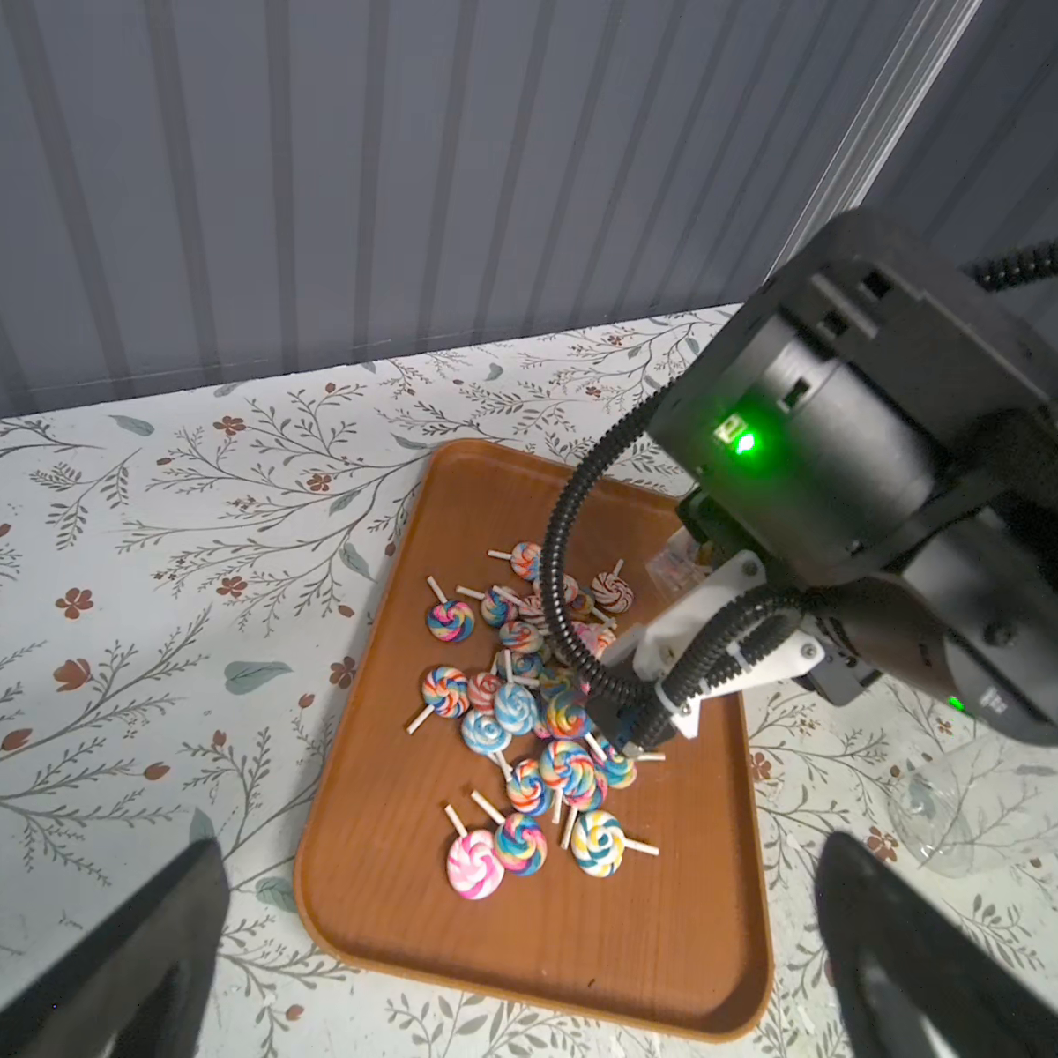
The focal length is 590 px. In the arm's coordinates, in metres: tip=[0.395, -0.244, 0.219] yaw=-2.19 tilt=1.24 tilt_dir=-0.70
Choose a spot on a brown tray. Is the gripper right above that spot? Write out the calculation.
Brown tray: pixel (643, 945)
Spot straight below the gripper: (400, 1020)
Gap right in the picture ≈ 0.107 m
Gap up in the picture ≈ 0.029 m
Picture right, in the arm's axes = (cos(yaw), sin(yaw)) = (cos(-2.19), sin(-2.19)) = (-0.580, -0.814)
Picture up, in the arm's axes = (-sin(yaw), cos(yaw)) = (0.814, -0.580)
Move = gap right × picture right + gap up × picture up = 0.107 × (-0.580, -0.814) + 0.029 × (0.814, -0.580) = (-0.038, -0.104) m
Goal = tip + move = (0.395, -0.244) + (-0.038, -0.104) = (0.357, -0.348) m
Distance to move = √((-0.038)² + (-0.104)²) = 0.111 m
Lined up (within 0.02 m)? 0.111 ≥ 0.02, so no
